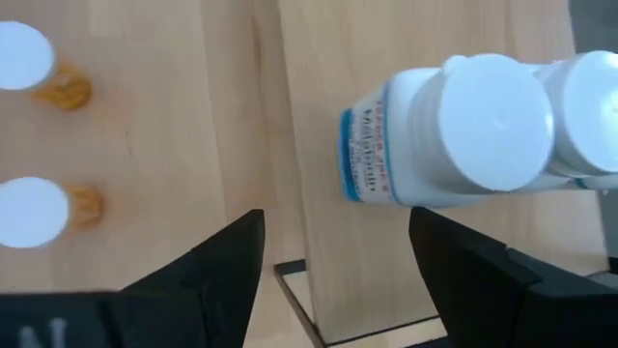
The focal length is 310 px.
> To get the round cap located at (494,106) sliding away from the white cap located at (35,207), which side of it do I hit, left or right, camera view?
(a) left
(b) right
a
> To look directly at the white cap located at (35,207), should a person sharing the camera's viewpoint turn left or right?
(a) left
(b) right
a
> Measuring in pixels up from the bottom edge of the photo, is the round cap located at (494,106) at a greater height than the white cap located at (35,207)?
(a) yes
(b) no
a
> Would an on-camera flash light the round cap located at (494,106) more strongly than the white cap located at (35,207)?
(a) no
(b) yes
b
